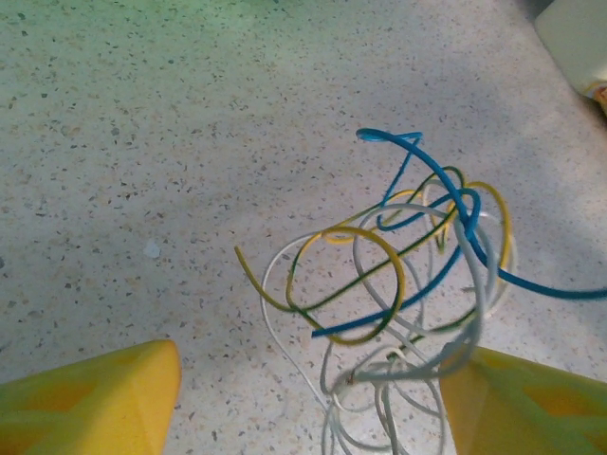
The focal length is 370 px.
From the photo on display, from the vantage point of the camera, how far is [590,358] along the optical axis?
11.15 inches

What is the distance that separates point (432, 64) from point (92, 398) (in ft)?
1.189

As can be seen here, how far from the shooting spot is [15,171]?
6.97 inches

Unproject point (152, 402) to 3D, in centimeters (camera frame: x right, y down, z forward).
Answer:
(-3.3, 3.8, 7.9)

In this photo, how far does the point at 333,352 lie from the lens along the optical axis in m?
0.207

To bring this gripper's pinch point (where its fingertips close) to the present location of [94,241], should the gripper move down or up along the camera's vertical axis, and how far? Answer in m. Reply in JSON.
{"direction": "up", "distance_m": 0.027}

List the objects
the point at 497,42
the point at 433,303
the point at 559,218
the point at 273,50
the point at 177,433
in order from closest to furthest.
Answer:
the point at 177,433, the point at 433,303, the point at 273,50, the point at 559,218, the point at 497,42

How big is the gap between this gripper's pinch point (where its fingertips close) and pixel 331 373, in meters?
0.119

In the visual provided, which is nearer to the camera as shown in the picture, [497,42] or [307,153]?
[307,153]

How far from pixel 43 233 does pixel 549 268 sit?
352mm

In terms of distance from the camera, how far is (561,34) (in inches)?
16.56

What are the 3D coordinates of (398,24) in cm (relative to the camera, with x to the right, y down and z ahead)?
(8.8, -18.7, 33.8)

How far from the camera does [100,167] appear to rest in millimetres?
193

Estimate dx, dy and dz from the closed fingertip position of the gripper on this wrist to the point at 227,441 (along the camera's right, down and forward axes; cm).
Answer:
(-3.7, 6.6, 7.9)

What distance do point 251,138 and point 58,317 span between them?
14.2 centimetres

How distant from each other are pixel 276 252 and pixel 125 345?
0.295 ft

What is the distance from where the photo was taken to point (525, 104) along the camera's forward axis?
0.376 metres

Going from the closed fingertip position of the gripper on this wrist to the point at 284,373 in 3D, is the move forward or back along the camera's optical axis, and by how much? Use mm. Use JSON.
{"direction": "forward", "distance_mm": 100}

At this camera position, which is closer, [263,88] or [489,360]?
[489,360]

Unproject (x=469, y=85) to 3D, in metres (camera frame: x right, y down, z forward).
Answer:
(0.157, -0.134, 0.348)

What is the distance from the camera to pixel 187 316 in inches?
7.26

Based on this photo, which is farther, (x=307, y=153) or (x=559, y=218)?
(x=559, y=218)

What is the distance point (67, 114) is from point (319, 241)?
0.511ft

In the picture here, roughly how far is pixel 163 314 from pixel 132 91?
0.131 meters

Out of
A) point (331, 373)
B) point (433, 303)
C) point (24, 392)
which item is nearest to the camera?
point (24, 392)

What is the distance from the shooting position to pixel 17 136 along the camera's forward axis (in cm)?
18.2

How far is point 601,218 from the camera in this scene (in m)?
0.357
